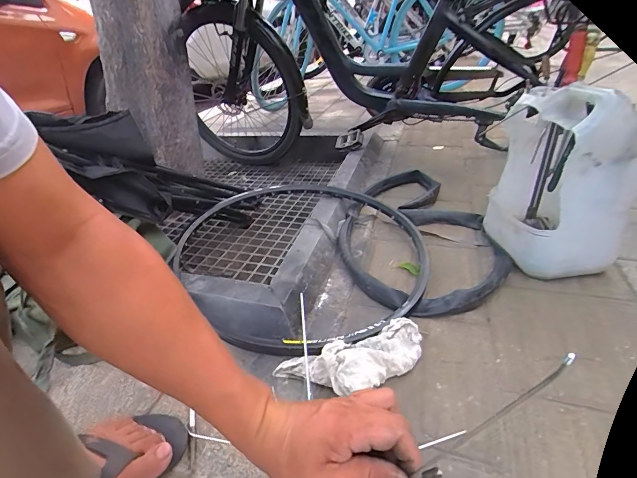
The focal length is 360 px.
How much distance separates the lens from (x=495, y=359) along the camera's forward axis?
0.59 metres

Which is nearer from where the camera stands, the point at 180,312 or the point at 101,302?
the point at 101,302

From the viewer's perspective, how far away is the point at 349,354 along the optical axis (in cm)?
53.8

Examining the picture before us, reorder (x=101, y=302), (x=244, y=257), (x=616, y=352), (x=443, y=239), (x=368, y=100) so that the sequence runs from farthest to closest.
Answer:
(x=368, y=100), (x=244, y=257), (x=443, y=239), (x=616, y=352), (x=101, y=302)

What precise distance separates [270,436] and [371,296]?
45.0cm

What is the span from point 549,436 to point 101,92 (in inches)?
100.00

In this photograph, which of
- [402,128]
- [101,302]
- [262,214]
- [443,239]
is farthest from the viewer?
[402,128]

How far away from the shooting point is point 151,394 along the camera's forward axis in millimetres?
576

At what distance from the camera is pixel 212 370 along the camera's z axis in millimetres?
303

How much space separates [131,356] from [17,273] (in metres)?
0.10

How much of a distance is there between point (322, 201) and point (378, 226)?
17.9cm

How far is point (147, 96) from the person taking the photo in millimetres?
1054

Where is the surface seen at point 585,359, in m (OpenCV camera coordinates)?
(0.399, 0.180, 0.576)

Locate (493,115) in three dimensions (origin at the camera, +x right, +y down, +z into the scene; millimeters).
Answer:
(566, -402, 1198)

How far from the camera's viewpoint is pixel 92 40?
2.23 metres

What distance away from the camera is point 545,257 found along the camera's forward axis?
27.59 inches

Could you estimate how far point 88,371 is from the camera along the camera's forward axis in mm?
619

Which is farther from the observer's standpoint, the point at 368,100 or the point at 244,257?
the point at 368,100

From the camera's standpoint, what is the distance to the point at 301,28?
2.15 m

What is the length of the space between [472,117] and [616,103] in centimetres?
78.8

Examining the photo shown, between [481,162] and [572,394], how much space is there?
90.0 centimetres

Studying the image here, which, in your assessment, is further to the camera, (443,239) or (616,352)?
(443,239)

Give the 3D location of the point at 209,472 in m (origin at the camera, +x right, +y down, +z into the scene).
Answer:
(-0.145, 0.308, 0.482)
